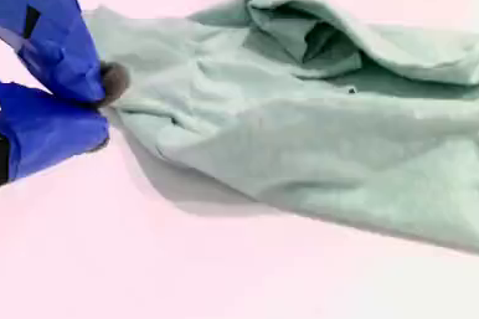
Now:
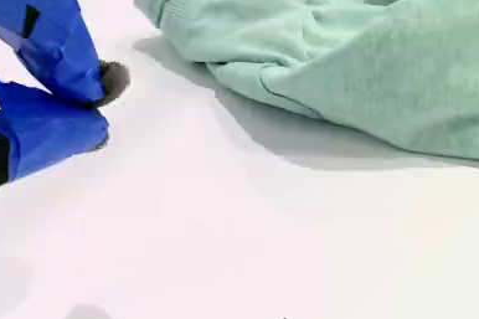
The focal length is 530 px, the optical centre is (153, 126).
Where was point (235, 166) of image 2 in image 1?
[142, 217]
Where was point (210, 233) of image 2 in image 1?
[125, 281]
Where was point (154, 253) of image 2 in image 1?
[85, 300]
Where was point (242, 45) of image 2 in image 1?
[144, 98]
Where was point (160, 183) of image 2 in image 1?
[86, 232]
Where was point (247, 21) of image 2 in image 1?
[147, 73]
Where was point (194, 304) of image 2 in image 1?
out of view
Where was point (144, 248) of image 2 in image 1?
[77, 296]
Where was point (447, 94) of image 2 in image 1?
[285, 174]
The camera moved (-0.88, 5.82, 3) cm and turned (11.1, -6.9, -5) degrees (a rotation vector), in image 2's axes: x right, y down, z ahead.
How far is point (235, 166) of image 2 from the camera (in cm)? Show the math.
In image 1: (142, 217)
Lens distortion: too large to triangulate
Depth by eye ≈ 14.4 cm
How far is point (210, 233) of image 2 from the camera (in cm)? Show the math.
In image 1: (125, 281)
Lens distortion: too large to triangulate
Depth by eye ≈ 12.7 cm
